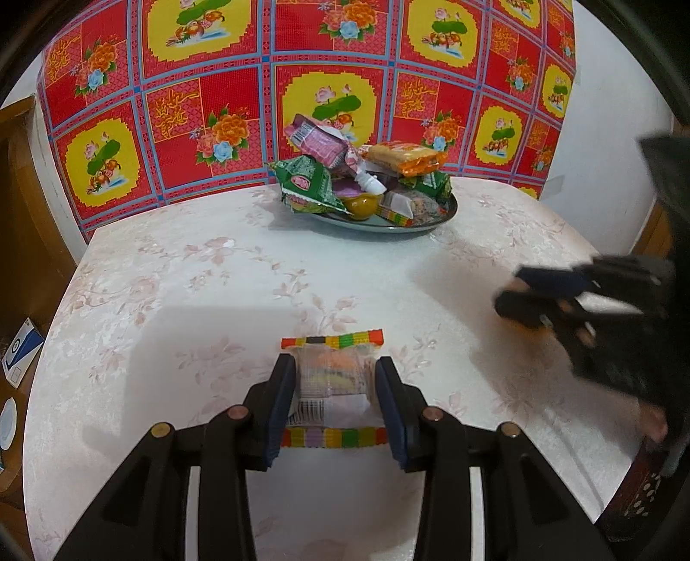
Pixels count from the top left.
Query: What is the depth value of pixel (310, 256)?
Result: 18.9 centimeters.
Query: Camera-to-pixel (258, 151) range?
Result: 27.0 centimeters.
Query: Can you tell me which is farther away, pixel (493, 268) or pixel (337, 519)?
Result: Pixel (493, 268).
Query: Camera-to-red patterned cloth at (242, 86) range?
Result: 20.7 centimeters.
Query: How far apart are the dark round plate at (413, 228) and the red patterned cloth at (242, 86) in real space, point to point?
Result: 23.6 centimeters.
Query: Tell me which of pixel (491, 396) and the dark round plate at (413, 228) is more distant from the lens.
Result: The dark round plate at (413, 228).
